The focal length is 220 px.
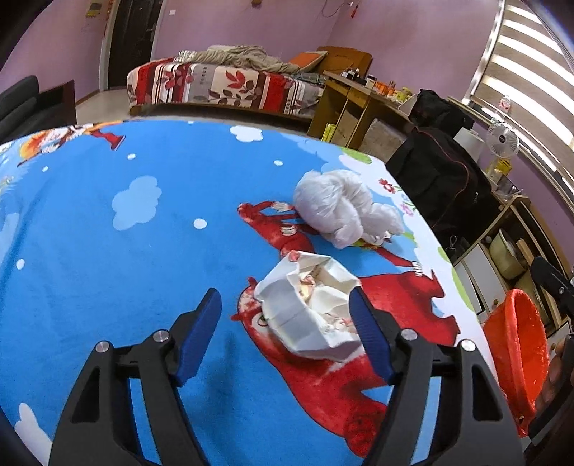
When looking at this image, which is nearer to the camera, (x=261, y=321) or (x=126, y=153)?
(x=261, y=321)

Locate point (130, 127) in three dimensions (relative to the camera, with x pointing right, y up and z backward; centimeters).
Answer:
(-27.2, 19.0, -28.0)

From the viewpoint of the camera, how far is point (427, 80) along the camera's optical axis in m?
1.029

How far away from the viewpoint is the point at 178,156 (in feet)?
0.824

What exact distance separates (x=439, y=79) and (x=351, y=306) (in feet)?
5.570

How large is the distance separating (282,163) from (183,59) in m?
2.224

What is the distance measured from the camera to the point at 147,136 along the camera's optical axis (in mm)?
270

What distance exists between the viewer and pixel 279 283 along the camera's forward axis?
0.130 meters

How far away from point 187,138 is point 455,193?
79.2 centimetres

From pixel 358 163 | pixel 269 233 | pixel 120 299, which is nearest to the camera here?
pixel 120 299

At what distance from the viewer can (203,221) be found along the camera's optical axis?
7.54 inches

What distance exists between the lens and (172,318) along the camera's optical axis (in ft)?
0.416

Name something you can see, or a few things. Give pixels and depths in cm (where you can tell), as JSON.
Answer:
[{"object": "white plastic bag", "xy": [344, 204], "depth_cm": 18.2}, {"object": "blue cartoon rug", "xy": [125, 222], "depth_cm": 16.3}, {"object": "crumpled white paper wrapper", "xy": [309, 308]}, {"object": "red bin", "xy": [516, 344]}]

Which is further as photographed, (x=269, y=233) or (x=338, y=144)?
(x=338, y=144)

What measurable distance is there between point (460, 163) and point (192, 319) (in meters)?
0.844

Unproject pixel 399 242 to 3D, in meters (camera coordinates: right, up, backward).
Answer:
(0.145, -0.009, -0.257)

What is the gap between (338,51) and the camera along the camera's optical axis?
1.919 meters

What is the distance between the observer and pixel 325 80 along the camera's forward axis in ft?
5.388
